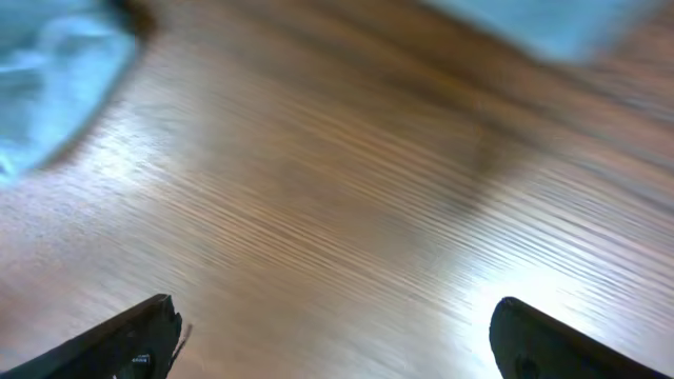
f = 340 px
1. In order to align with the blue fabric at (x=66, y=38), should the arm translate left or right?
Left for the blue fabric at (x=66, y=38).
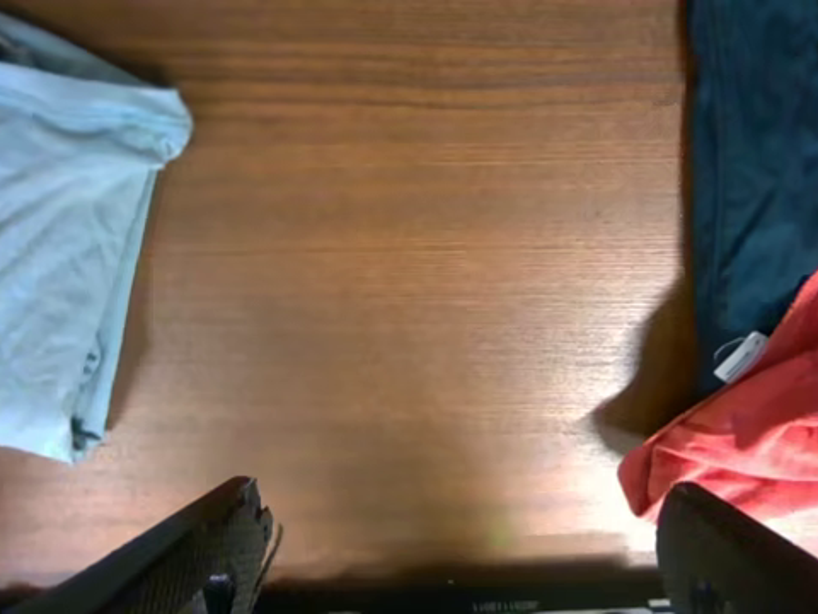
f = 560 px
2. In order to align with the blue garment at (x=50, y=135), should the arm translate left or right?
Left for the blue garment at (x=50, y=135).
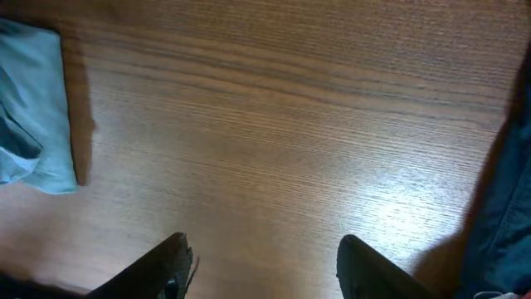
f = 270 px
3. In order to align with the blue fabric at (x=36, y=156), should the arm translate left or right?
Left for the blue fabric at (x=36, y=156).
